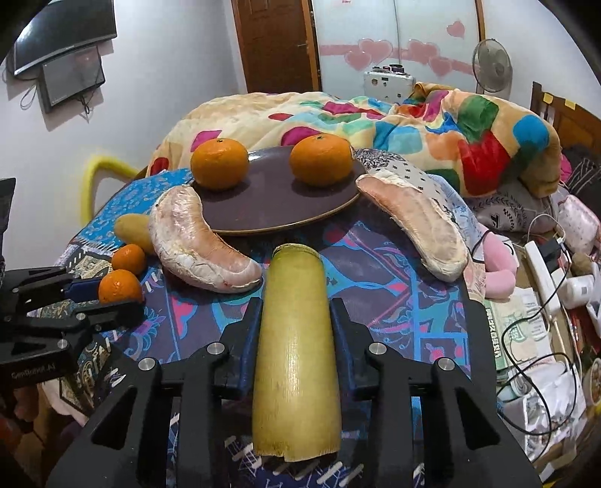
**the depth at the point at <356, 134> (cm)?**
Roughly 46.1 cm.

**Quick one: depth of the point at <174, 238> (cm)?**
Roughly 14.1 cm.

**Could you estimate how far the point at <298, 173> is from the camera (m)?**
Roughly 0.219 m.

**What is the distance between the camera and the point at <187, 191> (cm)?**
Roughly 16.2 cm.

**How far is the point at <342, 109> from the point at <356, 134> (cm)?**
Roughly 43.8 cm.

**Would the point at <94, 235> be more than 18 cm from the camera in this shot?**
Yes.

